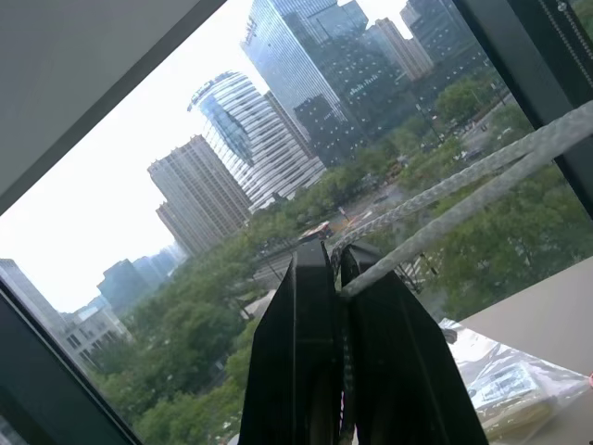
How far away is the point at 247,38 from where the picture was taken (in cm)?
89.4

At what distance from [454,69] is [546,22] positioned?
199 mm

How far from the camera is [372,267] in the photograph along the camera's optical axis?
0.234 feet

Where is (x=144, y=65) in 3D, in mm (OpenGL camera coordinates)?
(-385, 399, -911)

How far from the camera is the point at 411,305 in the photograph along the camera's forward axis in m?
0.07

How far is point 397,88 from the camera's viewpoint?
34.41 inches

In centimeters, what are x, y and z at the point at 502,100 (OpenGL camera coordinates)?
(47.7, 28.6, -84.0)

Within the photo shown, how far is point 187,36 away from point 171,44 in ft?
0.14

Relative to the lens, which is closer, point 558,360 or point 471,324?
point 558,360

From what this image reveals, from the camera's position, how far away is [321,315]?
63mm

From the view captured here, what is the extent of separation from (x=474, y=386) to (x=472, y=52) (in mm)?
750

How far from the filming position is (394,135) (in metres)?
0.90

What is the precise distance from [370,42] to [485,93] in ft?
0.97

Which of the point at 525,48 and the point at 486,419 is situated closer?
the point at 486,419

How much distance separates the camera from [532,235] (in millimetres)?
885

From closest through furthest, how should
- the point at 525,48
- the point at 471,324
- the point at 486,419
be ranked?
the point at 486,419 < the point at 471,324 < the point at 525,48

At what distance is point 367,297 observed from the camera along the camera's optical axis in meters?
0.07

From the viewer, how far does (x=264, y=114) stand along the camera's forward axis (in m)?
0.93

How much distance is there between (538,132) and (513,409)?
1.203ft

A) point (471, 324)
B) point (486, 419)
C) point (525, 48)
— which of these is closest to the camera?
point (486, 419)

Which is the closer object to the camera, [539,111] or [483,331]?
[483,331]

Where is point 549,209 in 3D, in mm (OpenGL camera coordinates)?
(608, 33, -869)

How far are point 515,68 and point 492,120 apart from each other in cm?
12.1
